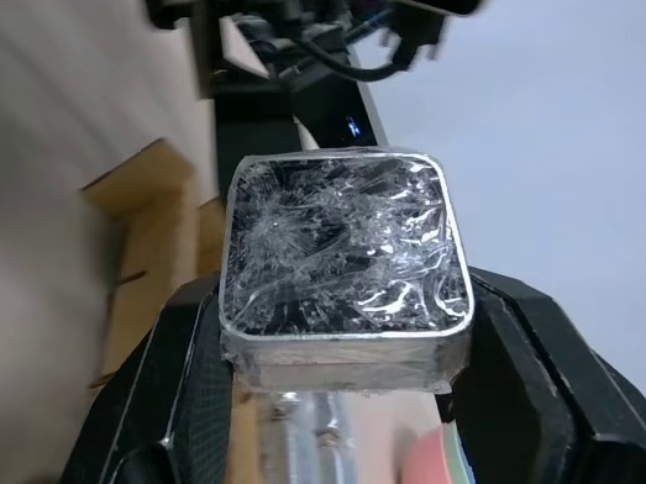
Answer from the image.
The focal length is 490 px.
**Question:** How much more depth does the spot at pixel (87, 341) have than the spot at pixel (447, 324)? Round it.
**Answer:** 11 cm

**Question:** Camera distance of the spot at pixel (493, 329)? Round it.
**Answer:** 7 cm

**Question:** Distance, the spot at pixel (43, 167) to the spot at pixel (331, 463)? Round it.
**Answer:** 20 cm

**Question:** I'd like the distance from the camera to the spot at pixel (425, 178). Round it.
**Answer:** 10 cm

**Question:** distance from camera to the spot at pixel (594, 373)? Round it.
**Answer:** 6 cm

